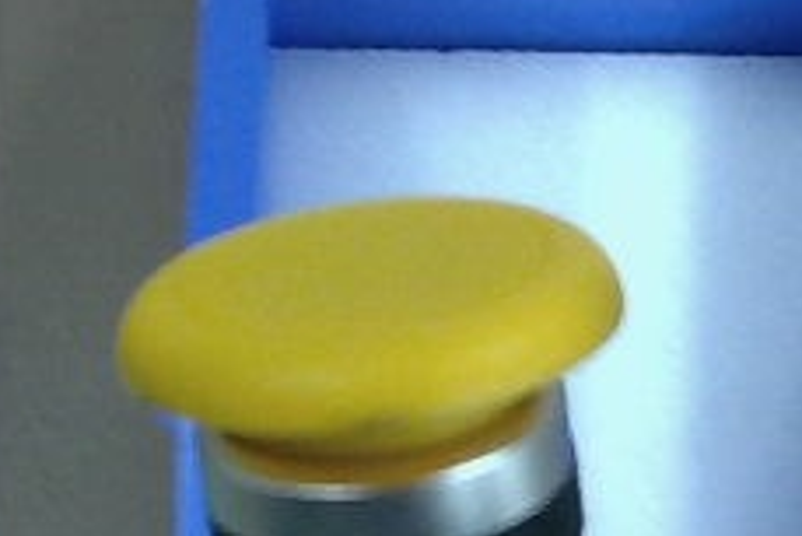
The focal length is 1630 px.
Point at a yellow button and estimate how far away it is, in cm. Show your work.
Position in the image: (372, 327)
Edges: (120, 365), (616, 294)
Apparent size = √((616 - 120)² + (365 - 294)²) = 501 px
Real size ≈ 4.2 cm
Distance = focal length · real size / apparent size = 1630 · 4.2 / 501 = 13.7 cm
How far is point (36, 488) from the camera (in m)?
0.387
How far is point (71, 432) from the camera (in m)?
0.388
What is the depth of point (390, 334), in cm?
12.8
